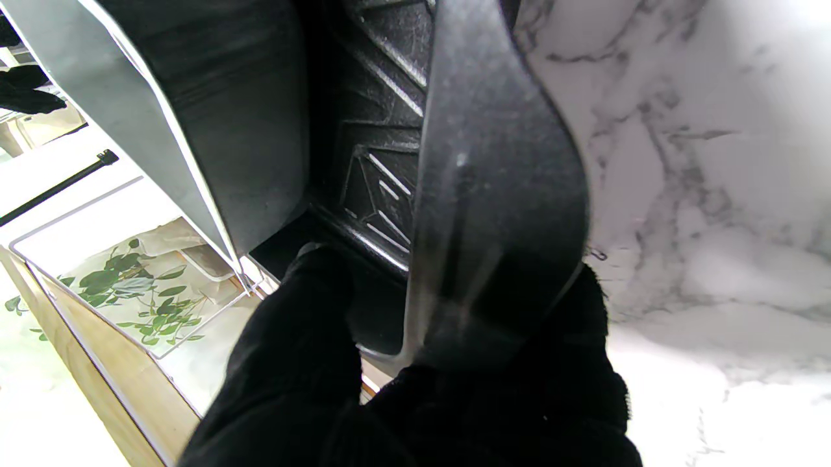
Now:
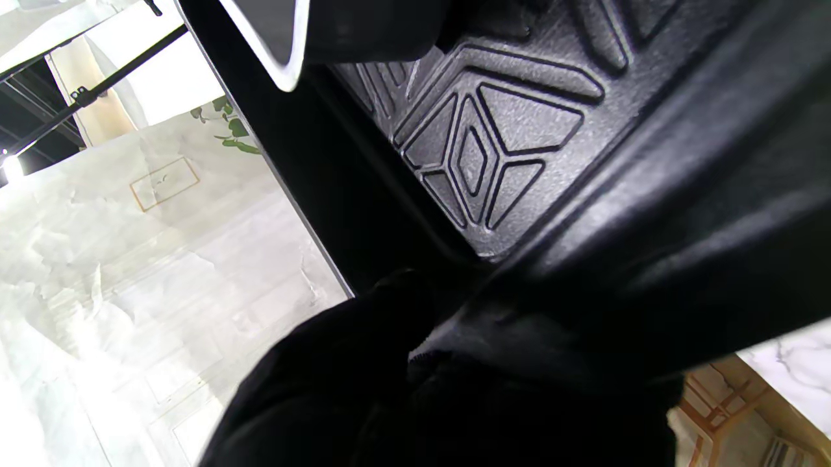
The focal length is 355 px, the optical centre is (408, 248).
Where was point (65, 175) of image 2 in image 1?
out of view
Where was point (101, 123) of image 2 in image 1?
out of view
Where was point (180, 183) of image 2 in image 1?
out of view
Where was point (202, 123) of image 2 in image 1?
[11, 315]
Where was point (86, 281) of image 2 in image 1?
out of view
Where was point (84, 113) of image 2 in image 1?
out of view
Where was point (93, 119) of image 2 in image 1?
out of view
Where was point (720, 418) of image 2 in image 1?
out of view
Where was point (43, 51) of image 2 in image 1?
out of view
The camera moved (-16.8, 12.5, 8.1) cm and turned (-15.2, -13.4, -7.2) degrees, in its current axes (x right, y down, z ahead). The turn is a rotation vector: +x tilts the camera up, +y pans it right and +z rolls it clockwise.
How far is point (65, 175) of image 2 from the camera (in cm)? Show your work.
Match in image 1: out of view, so can't triangulate
Estimated depth ≈ 80.3 cm
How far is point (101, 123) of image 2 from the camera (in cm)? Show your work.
Match in image 1: out of view, so can't triangulate
Estimated depth ≈ 221.1 cm
